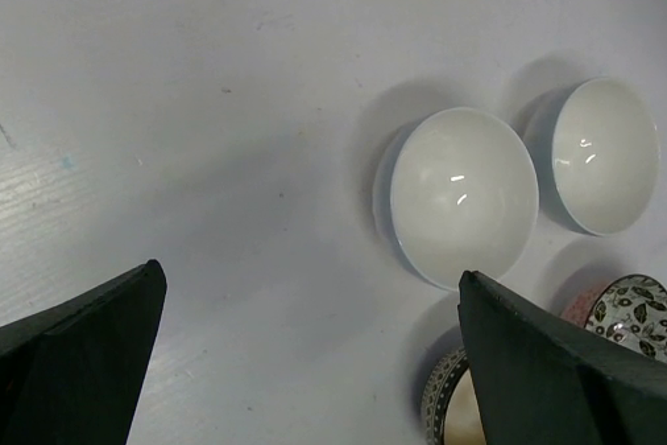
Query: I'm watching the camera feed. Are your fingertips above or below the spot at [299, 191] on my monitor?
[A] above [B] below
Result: [B]
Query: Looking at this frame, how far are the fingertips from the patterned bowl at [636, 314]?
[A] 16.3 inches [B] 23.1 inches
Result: [A]
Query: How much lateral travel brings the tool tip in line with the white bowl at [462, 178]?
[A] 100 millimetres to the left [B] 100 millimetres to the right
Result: [B]
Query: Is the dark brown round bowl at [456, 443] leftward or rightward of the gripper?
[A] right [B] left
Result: [A]
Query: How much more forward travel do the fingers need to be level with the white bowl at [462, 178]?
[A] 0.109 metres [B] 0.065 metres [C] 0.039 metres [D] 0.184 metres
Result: [D]
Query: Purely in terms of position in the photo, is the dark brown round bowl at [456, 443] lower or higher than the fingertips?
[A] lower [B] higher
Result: [A]
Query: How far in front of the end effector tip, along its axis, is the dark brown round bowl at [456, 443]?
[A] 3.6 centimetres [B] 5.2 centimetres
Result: [A]
